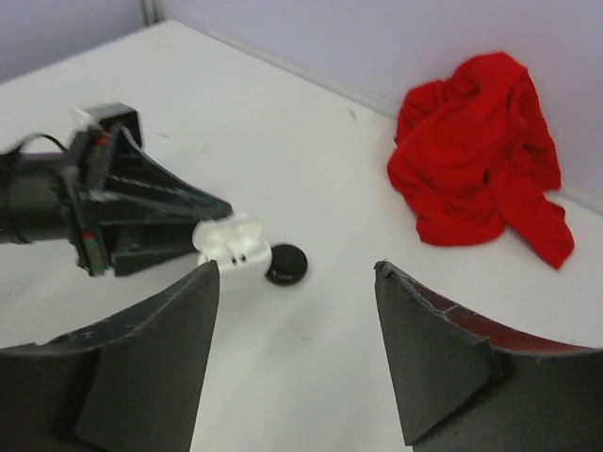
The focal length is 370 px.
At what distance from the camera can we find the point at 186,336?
0.341 feet

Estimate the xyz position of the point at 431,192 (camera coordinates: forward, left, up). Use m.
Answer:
(0.454, -0.160, 0.043)

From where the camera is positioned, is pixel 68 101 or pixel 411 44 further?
pixel 68 101

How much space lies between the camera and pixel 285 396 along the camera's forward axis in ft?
1.043

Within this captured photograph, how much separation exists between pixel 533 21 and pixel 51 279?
58.8cm

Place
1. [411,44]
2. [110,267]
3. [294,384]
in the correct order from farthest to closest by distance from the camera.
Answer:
[411,44]
[294,384]
[110,267]

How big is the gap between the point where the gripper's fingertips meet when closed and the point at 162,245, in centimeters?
12.7

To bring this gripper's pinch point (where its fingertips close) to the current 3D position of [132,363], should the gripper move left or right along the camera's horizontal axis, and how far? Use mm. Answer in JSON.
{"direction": "left", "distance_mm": 31}

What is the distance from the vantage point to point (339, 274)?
40.2 centimetres

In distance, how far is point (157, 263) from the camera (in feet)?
0.798

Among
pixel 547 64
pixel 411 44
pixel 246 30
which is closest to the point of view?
pixel 547 64

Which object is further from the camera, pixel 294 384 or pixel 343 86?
pixel 343 86

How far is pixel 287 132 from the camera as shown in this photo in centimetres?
54.8

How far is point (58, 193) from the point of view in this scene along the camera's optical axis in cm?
20.9

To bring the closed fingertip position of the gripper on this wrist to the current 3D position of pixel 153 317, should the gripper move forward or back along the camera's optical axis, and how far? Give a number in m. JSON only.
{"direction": "back", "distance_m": 0.061}

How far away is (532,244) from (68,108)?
2.152 ft

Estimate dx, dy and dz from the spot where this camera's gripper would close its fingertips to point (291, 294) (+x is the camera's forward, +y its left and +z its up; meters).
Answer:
(0.231, 0.008, -0.052)

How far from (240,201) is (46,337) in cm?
23.9

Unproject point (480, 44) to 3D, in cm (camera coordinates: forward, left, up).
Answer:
(45.7, -22.6, 22.9)

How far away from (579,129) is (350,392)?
426mm

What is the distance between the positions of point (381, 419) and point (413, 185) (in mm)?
276

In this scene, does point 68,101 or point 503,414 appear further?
point 68,101

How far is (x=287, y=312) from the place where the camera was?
0.368 m

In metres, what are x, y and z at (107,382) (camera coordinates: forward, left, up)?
(0.062, 0.033, -0.027)

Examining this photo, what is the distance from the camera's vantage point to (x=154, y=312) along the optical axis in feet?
0.301

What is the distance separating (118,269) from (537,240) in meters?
0.449

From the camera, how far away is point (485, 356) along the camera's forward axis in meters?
0.062
